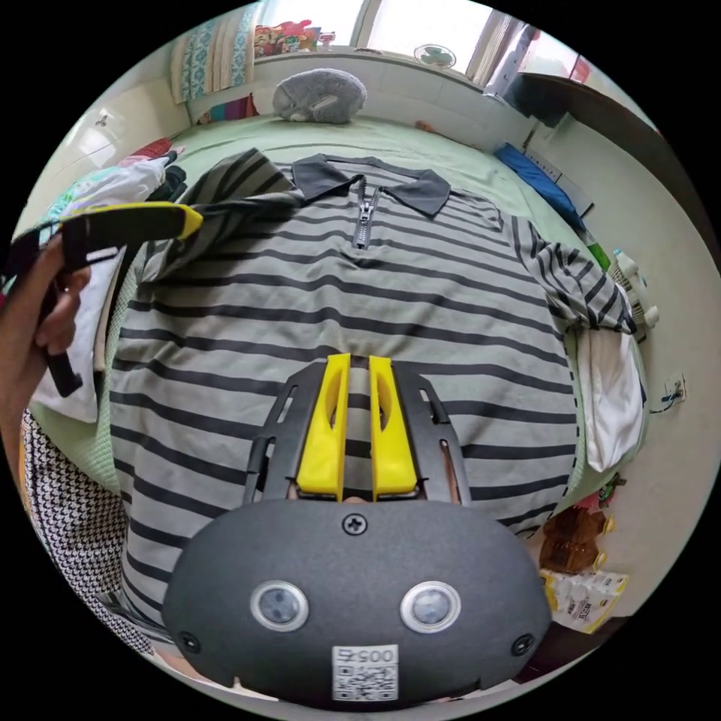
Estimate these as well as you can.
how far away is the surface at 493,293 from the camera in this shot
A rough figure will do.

19cm

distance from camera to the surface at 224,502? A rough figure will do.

12cm

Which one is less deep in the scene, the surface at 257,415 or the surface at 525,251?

the surface at 257,415

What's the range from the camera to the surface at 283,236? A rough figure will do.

20cm

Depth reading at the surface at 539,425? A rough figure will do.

15cm

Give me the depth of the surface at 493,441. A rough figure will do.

14cm

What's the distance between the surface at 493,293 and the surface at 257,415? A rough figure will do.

26cm

